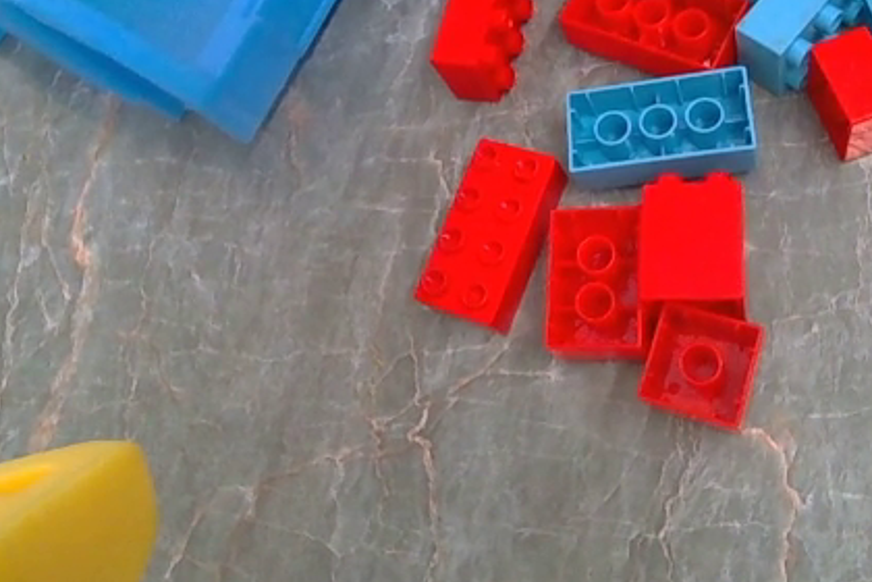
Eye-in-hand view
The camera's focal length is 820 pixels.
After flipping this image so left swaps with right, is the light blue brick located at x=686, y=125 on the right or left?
left

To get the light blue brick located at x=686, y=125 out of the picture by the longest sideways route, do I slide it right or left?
left

